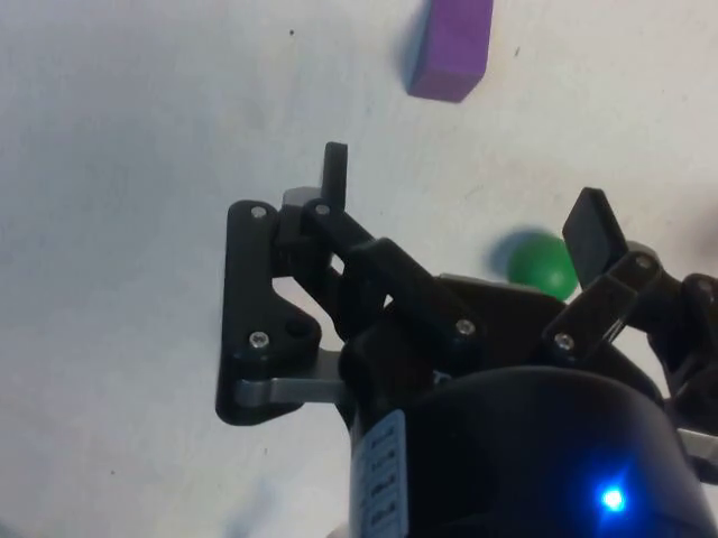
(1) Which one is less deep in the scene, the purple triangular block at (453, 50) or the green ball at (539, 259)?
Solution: the purple triangular block
